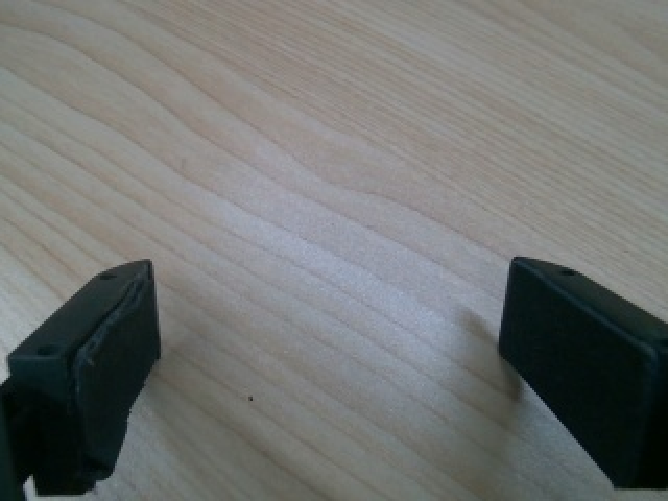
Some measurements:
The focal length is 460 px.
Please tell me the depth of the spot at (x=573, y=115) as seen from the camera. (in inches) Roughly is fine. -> 6
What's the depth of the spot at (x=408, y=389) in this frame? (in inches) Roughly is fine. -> 4
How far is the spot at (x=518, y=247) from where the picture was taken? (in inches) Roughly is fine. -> 5
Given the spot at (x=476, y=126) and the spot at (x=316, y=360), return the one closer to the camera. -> spot at (x=316, y=360)
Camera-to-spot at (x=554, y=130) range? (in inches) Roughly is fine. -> 6
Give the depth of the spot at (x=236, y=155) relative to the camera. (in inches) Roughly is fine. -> 5
